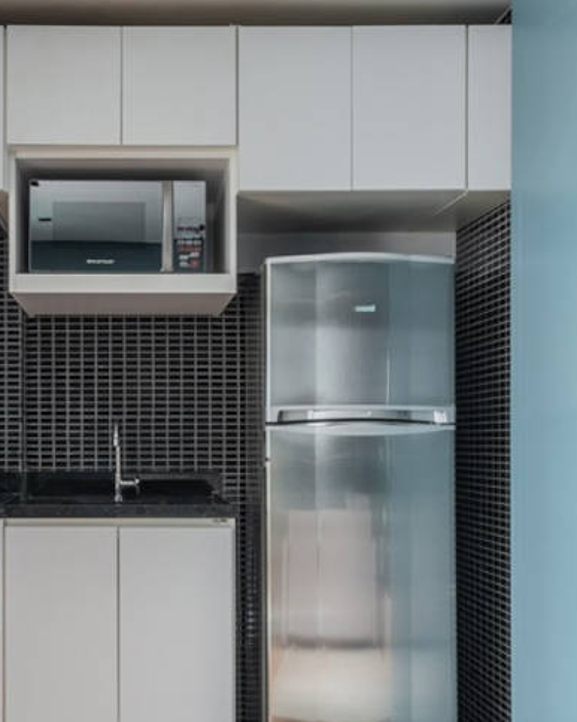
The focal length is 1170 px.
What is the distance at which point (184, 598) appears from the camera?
3.51 metres

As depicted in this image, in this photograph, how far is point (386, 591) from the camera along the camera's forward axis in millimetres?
3502

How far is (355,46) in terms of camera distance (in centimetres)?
364

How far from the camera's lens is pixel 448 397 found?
11.8ft

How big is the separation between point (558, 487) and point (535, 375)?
35 centimetres

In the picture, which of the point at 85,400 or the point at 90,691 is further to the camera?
the point at 85,400

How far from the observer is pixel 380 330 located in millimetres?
3526

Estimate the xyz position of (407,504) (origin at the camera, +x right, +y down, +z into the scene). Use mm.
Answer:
(355, 433, 3517)

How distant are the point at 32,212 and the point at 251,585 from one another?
1540 mm

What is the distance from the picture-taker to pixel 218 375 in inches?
167

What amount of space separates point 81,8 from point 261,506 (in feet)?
5.58

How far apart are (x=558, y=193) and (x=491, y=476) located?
102cm

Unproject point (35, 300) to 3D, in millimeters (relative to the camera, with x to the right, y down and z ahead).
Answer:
(-825, -196, 3761)

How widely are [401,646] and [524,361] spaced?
3.02ft

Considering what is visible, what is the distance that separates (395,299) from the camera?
354 cm

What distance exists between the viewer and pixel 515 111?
361 cm

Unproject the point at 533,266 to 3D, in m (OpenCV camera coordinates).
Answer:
(0.69, -0.27, 3.40)

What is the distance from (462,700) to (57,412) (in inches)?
71.0

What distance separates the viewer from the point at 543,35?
11.0 ft

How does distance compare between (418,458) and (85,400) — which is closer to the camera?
(418,458)
